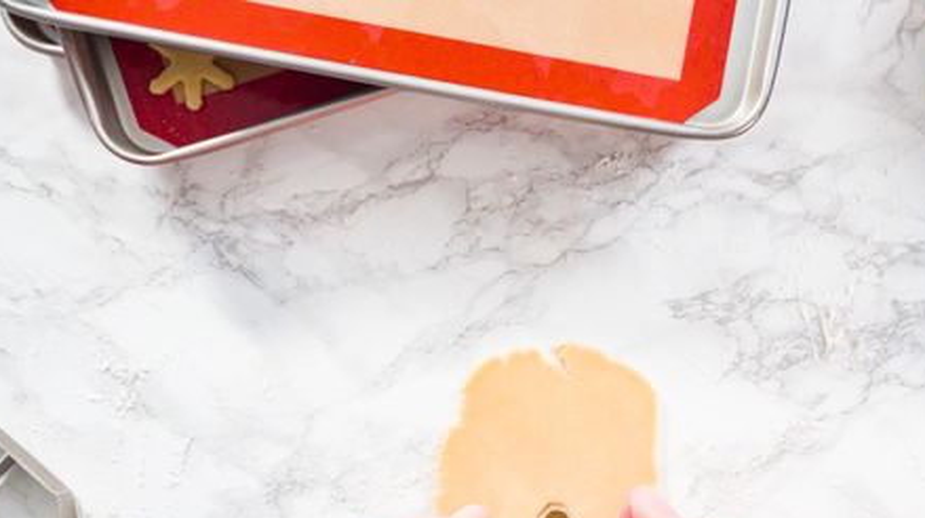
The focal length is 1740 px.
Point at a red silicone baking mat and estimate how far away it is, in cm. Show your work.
Pixel: (220, 104)
Endpoints: (125, 93), (374, 89)
Size in pixels = √((374 − 125)² + (93 − 89)²) = 249 px
True size ≈ 17.1 cm
Distance from the camera = focal length × true size / size in pixels = 1740 × 17.1 / 249 = 119.5 cm
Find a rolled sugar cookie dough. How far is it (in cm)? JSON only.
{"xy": [542, 472], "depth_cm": 124.2}
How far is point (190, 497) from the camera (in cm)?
124.7
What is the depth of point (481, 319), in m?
1.248
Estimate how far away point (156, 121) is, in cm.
119.2
